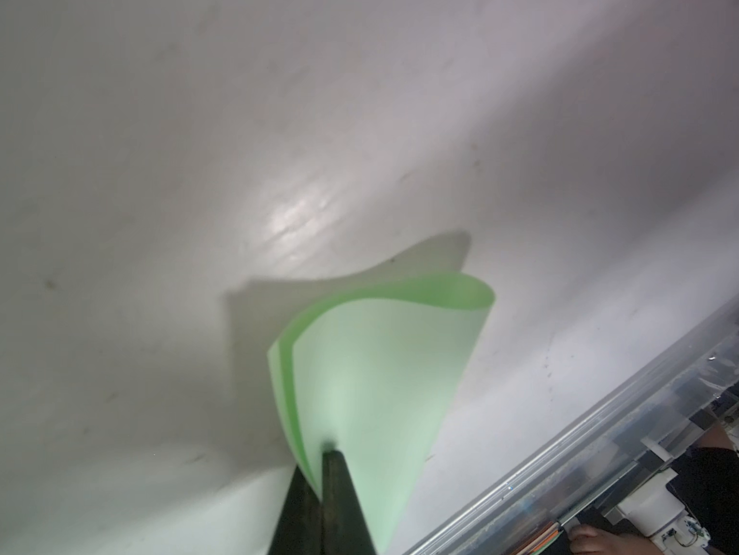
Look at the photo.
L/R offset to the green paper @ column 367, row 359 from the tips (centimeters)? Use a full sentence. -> The side offset from the fingertips to the green paper @ column 367, row 359 works out to 1.0 centimeters to the right.
